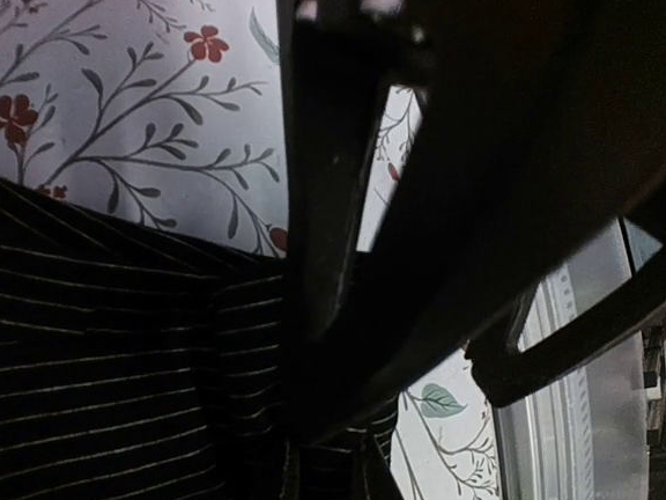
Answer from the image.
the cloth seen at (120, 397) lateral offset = left 5.0 centimetres
